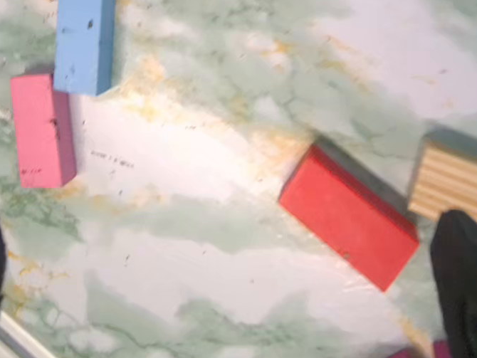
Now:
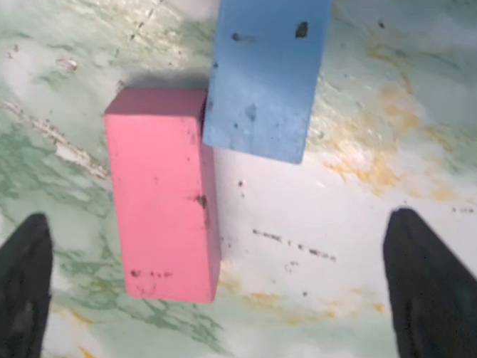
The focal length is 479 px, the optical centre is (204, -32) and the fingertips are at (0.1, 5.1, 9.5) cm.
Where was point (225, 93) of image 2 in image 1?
[61, 60]
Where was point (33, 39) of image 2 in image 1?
out of view
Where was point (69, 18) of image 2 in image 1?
[2, 35]
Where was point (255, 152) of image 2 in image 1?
[76, 92]
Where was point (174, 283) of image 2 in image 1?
[42, 176]
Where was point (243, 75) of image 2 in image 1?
[68, 50]
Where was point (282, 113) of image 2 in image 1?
[85, 67]
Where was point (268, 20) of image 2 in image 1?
[77, 21]
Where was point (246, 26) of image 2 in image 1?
[68, 25]
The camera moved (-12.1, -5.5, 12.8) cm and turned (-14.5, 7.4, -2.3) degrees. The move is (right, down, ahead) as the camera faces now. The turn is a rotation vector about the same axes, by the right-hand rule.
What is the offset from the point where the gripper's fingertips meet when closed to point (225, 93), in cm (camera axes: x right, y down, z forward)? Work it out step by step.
In image 1: (61, 60)
Lens distortion: small
Without the rotation = (61, 60) rotated by (14.5, -7.4, 2.3) degrees = (-8, -68)
Shift in x = -8 - 225 = -233 px
Pixels from centre = -8 - 204 = -212 px
Depth = (focal length × move right - pixels from centre × move ahead) / shift = (479 × (-12.1) - (-212) × 12.8) / (-233) = (-5795.9 - (-2713.6)) / (-233) = -3082.3 / (-233) = 13.2 cm
Right of the camera ≈ 0.6 cm
Down from the camera ≈ 3.2 cm
From the fingertips = (right, down, depth) - fingertips = (0.6, 3.2, 13.2) - (0.1, 5.1, 9.5) = (0.5, -1.9, 3.7) cm
Between the fingers? no
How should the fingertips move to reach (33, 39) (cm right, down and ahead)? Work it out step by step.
In image 1: out of view, so can't triangulate
Depth by eye ≈ 15.4 cm
Right of the camera ≈ -5.5 cm
Down from the camera ≈ 2.1 cm
From the fingertips = (right, down, depth) - fingertips = (-5.5, 2.1, 15.4) - (0.1, 5.1, 9.5) = (-5.6, -3.0, 5.9) cm
Between the fingers? no
